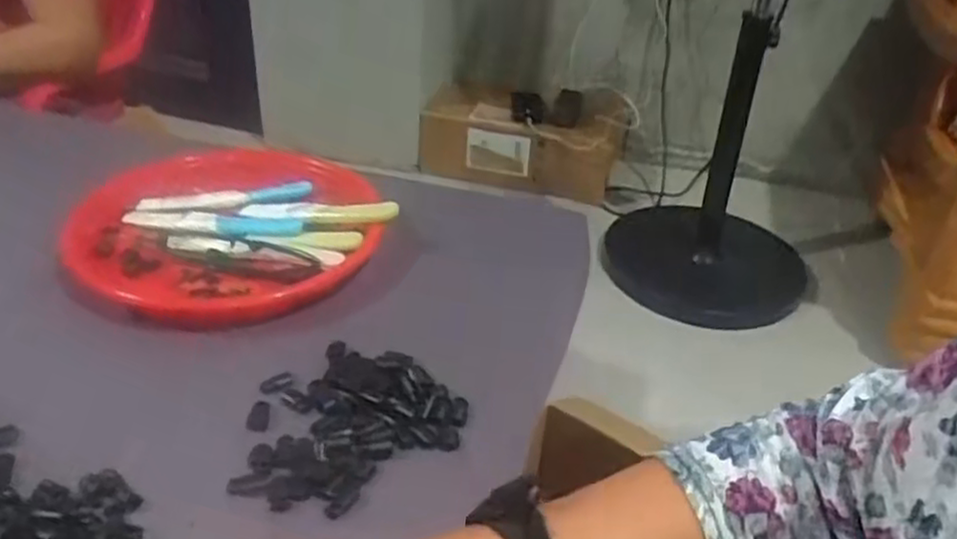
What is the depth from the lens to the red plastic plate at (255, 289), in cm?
66.8
